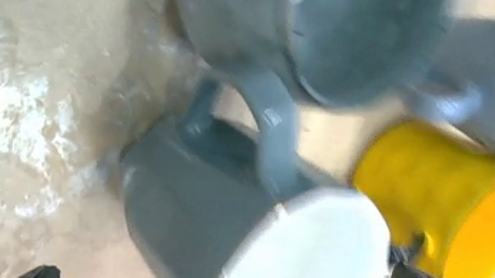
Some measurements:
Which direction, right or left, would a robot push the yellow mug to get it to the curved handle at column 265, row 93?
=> Left.
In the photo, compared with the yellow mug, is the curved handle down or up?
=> Up.
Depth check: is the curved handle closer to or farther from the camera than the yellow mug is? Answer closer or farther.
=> Closer.
